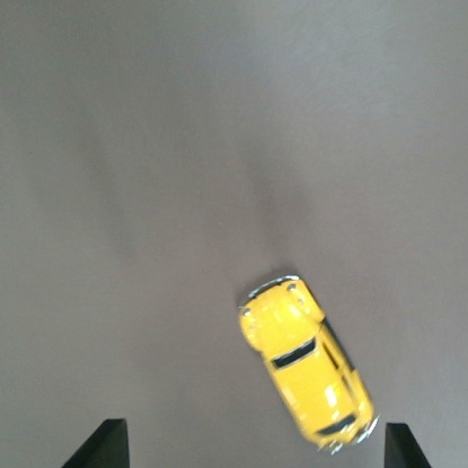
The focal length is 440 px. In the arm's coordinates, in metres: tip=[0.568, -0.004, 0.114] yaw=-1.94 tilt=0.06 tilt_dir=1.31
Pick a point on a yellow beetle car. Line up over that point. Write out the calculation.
Yellow beetle car: at (284, 326)
Going straight down, the gripper lands at: (278, 358)
Gap right in the picture ~ 0.004 m
Gap up in the picture ~ 0.019 m
Picture right, in the arm's axes = (cos(yaw), sin(yaw)) = (cos(-1.94), sin(-1.94)) = (-0.361, -0.933)
Picture up, in the arm's axes = (-sin(yaw), cos(yaw)) = (0.933, -0.361)
Move = gap right * picture right + gap up * picture up = 0.004 * (-0.361, -0.933) + 0.019 * (0.933, -0.361) = (0.016, -0.011) m
New position = tip + move = (0.568, -0.004) + (0.016, -0.011) = (0.584, -0.015) m
Distance to move = sqrt(0.016**2 + (-0.011)**2) = 0.019 m
Lined up before the move (within 0.02 m)? 0.019 < 0.02, so yes
